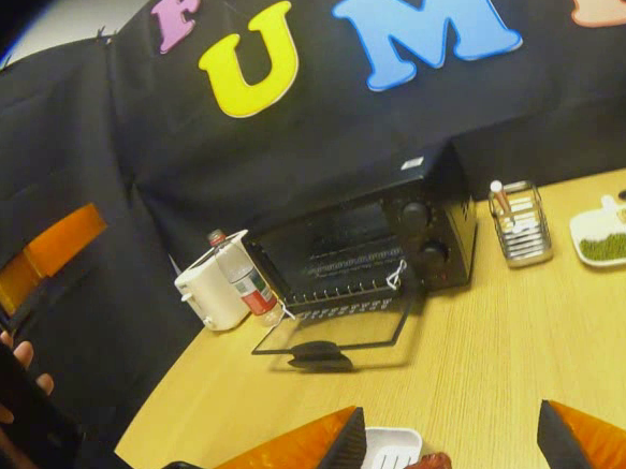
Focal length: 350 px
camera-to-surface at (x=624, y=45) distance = 37.8 cm
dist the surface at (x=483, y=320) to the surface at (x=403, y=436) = 19.9 cm
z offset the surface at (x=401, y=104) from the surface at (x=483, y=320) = 33.6 cm
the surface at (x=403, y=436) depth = 23.2 cm
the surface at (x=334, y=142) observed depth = 80.9 cm
